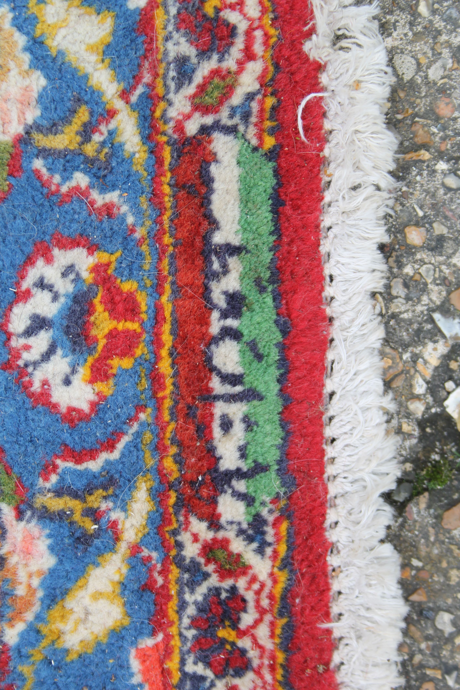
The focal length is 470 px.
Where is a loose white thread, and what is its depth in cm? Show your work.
Location: (301, 109)
Opposite edges: (300, 135), (314, 93)
Size in pixels = √((314 - 300)² + (135 - 93)²) = 44 px
Actual size ≈ 2.2 cm
Distance = focal length · actual size / size in pixels = 470 · 2.2 / 44 = 23.5 cm
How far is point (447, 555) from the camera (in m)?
0.228
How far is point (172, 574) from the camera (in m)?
0.244
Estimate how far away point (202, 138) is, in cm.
24.1
